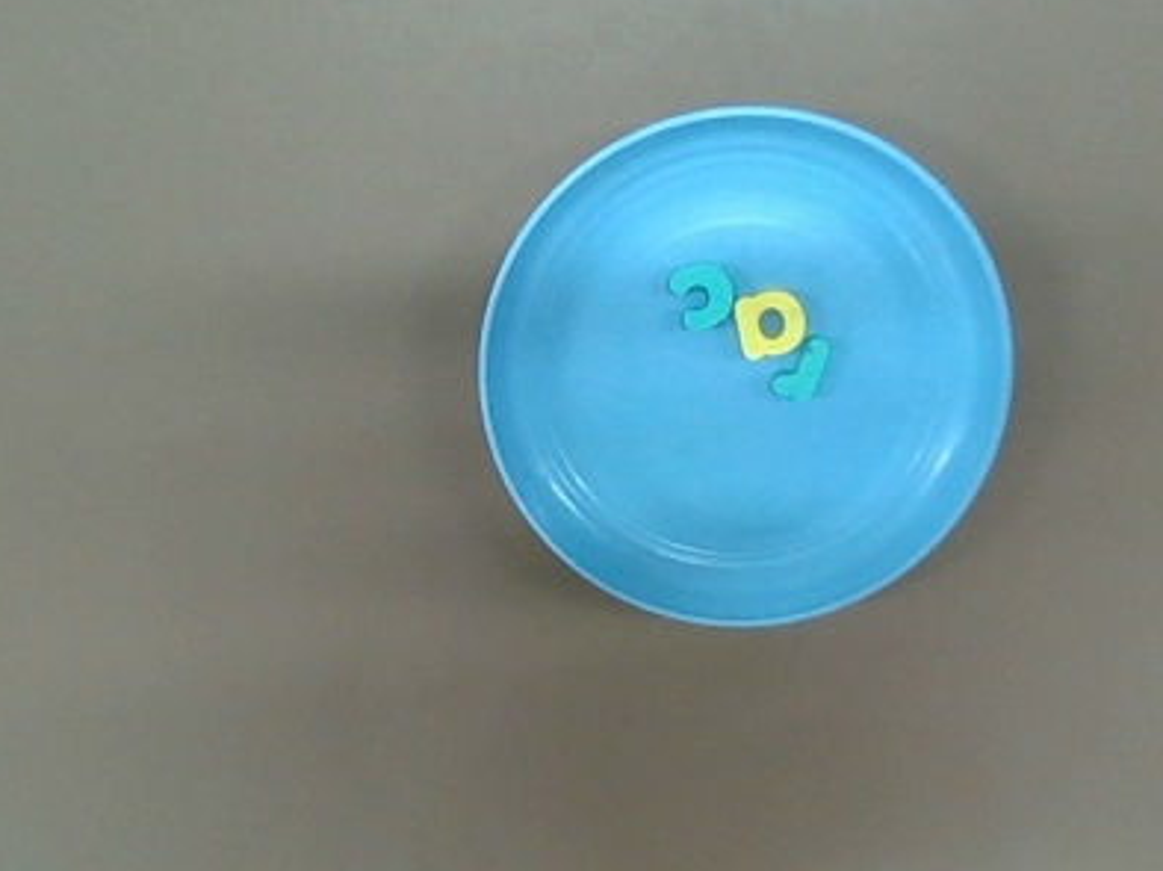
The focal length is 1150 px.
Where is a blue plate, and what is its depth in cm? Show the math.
Pixel: (748, 343)
Endpoints: (482, 366), (1010, 366)
Size in pixels = 1010 - 482 = 528 px
Physical size ≈ 19.5 cm
Depth = focal length * physical size / size in pixels = 1150 * 19.5 / 528 = 42.5 cm
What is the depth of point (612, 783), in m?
0.522
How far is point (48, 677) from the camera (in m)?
0.501
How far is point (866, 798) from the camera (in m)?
0.524
